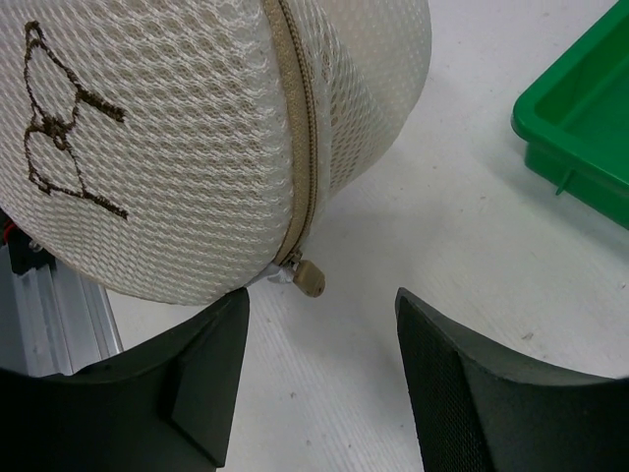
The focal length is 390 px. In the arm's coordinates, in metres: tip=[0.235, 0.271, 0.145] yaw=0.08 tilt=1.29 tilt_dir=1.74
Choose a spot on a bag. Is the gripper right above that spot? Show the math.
Bag: at (182, 137)
Where the gripper would land: (318, 288)
Gap right in the picture ≈ -0.015 m
Gap up in the picture ≈ 0.022 m
Picture right, in the arm's axes = (cos(yaw), sin(yaw)) = (cos(0.08), sin(0.08)) = (0.997, 0.080)
Picture up, in the arm's axes = (-sin(yaw), cos(yaw)) = (-0.080, 0.997)
Move = gap right × picture right + gap up × picture up = -0.015 × (0.997, 0.080) + 0.022 × (-0.080, 0.997) = (-0.017, 0.021) m
New position = tip + move = (0.235, 0.271) + (-0.017, 0.021) = (0.218, 0.292) m
Distance to move = √((-0.017)² + 0.021²) = 0.027 m
Lined up (within 0.02 m)? 0.027 ≥ 0.02, so no
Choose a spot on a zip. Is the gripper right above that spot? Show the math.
Zip: at (296, 74)
Where the gripper would land: (318, 288)
Gap right in the picture ≈ 0.017 m (as if seen from straight overhead; perspective puts the point's pixel left of the landing spot)
Gap up in the picture ≈ 0.033 m
Picture right, in the arm's axes = (cos(yaw), sin(yaw)) = (cos(0.08), sin(0.08)) = (0.997, 0.080)
Picture up, in the arm's axes = (-sin(yaw), cos(yaw)) = (-0.080, 0.997)
Move = gap right × picture right + gap up × picture up = 0.017 × (0.997, 0.080) + 0.033 × (-0.080, 0.997) = (0.014, 0.034) m
New position = tip + move = (0.235, 0.271) + (0.014, 0.034) = (0.249, 0.305) m
Distance to move = √(0.014² + 0.034²) = 0.037 m
Lined up (within 0.02 m)? 0.037 ≥ 0.02, so no
